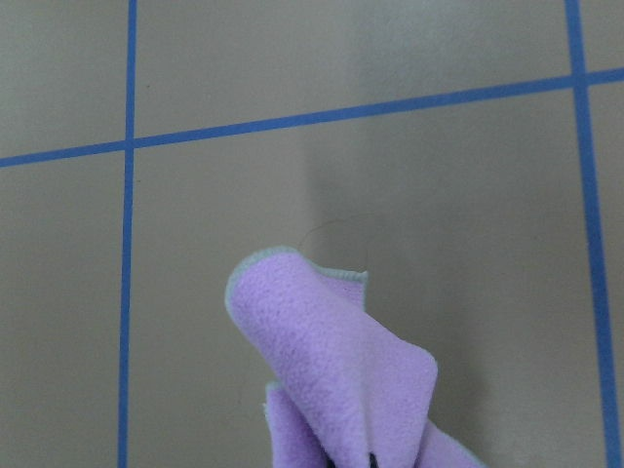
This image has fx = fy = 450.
Measured from the camera, point <354, 199> is 0.385 m away.
Measured from the camera, point <197, 112> is 0.434 m away.
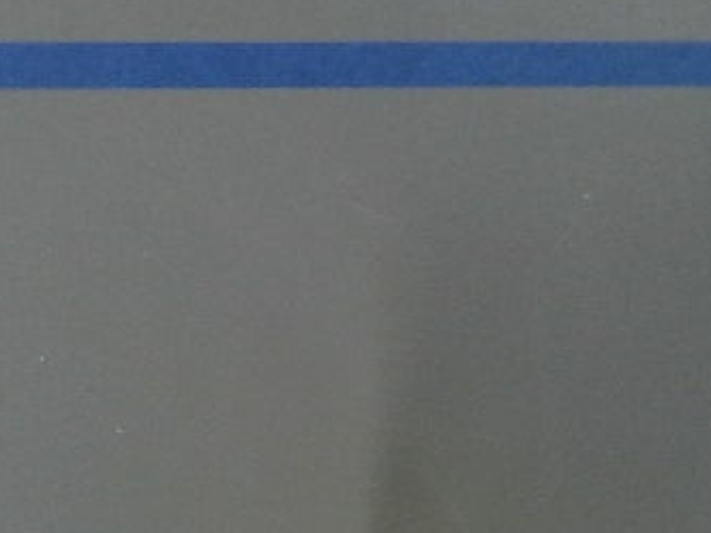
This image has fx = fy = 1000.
Measured from the camera, point <397, 217> is 0.211 m away.
Measured from the camera, point <95, 384> is 0.198 m away.
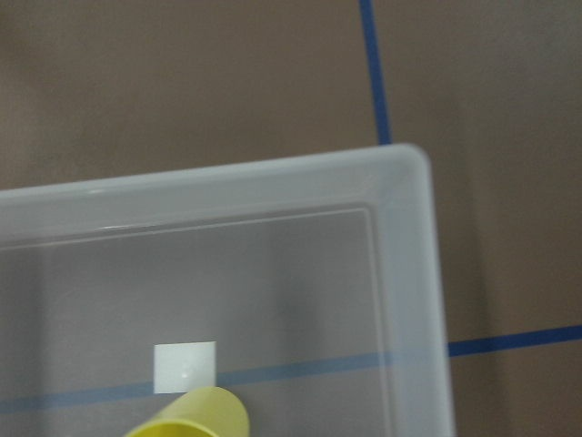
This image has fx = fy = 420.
Measured from the camera, point <250, 401> is 0.342 m away.
Measured from the camera, point <118, 27> is 0.389 m away.
